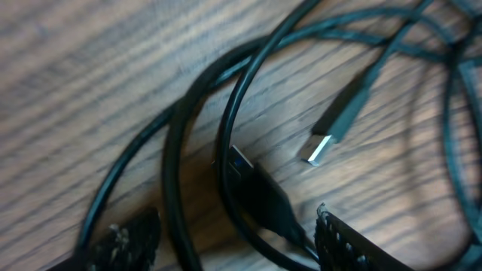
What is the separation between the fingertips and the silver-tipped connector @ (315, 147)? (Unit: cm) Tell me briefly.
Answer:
Approximately 4.4 cm.
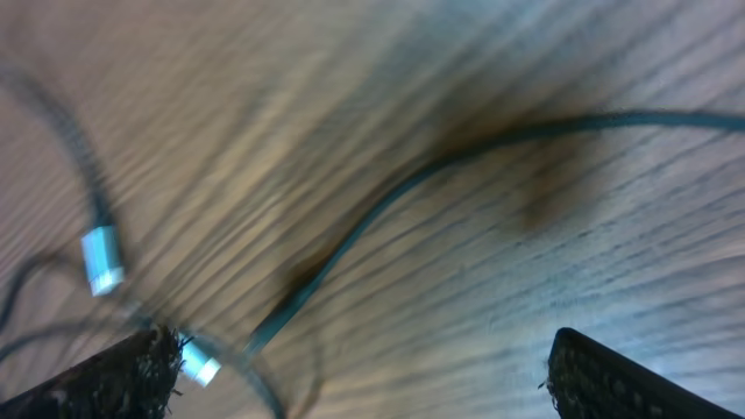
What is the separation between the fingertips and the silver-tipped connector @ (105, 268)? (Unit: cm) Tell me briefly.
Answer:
Approximately 15.7 cm.
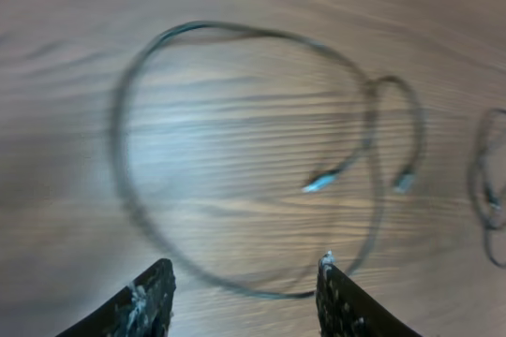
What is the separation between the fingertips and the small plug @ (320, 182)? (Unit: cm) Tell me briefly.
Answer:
Approximately 24.9 cm.
